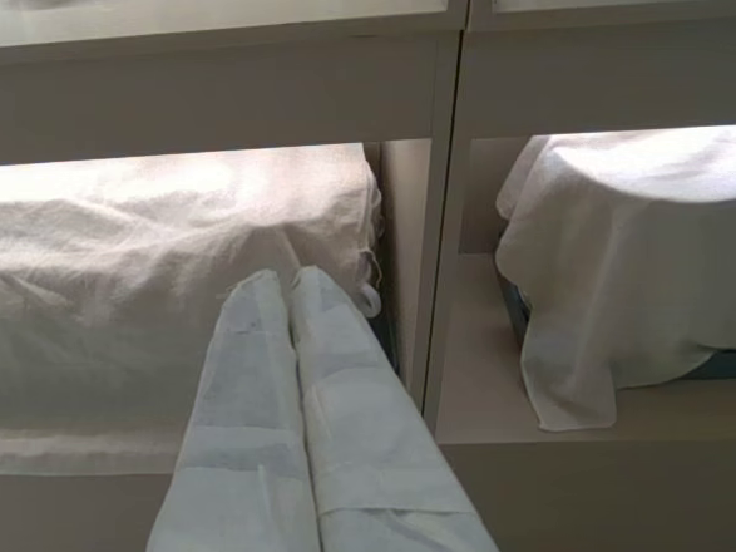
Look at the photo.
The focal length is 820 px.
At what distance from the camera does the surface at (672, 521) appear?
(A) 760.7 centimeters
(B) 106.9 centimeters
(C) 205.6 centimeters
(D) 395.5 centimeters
B

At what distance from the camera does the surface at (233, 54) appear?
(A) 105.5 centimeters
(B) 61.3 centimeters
B

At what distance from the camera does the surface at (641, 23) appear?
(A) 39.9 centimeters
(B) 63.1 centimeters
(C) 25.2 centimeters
B

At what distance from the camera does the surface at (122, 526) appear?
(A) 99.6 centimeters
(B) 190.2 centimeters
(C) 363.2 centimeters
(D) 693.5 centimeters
A

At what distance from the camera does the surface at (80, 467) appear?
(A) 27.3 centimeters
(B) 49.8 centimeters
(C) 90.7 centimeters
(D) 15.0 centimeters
C

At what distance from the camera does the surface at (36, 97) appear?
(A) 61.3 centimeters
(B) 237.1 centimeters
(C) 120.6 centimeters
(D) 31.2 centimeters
A

